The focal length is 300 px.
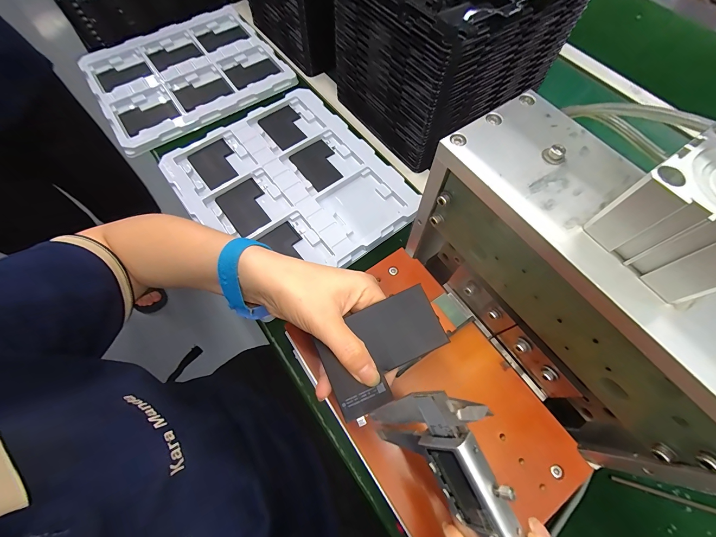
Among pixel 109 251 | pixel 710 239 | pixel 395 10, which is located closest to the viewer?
pixel 710 239

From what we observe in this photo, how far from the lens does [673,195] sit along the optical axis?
0.12 m

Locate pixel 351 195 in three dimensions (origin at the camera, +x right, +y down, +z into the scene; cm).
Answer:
(-0.9, -10.8, 45.2)

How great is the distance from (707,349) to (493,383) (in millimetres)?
136

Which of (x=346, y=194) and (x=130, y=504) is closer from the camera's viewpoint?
(x=130, y=504)

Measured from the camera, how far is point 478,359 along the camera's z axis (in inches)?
10.13

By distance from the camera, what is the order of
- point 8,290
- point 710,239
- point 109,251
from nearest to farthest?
1. point 710,239
2. point 8,290
3. point 109,251

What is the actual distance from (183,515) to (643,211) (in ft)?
1.00

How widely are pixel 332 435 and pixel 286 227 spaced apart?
27.2cm

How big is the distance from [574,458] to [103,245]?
44.4cm

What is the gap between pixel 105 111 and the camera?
1.774 feet

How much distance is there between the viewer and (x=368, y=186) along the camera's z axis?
0.46 metres

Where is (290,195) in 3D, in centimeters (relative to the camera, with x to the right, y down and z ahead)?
(-9.9, -10.7, 44.6)

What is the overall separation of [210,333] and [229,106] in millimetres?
961

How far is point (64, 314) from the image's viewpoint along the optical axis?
0.22m

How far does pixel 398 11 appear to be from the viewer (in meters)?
0.35

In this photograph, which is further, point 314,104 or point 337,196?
point 314,104

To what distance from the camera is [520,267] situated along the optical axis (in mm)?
186

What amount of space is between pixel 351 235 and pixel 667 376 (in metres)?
0.33

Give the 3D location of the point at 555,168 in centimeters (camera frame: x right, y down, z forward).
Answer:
(11.2, -5.7, 17.3)

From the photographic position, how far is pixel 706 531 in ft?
0.98

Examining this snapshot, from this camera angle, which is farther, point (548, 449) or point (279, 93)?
point (279, 93)

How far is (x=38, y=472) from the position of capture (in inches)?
6.02
